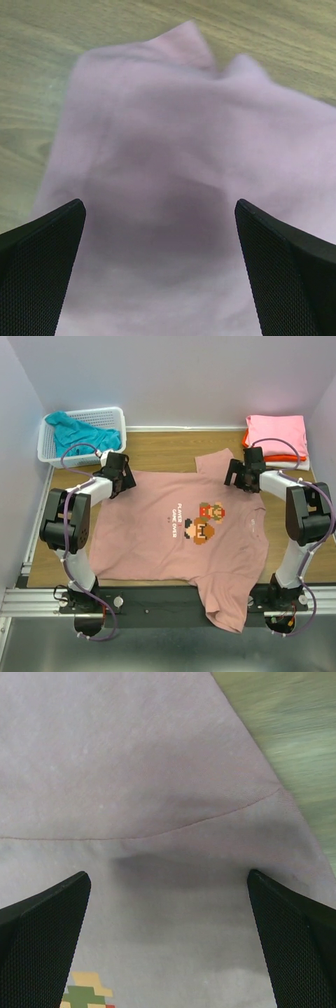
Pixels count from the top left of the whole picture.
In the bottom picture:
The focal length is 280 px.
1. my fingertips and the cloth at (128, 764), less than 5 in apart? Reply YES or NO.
YES.
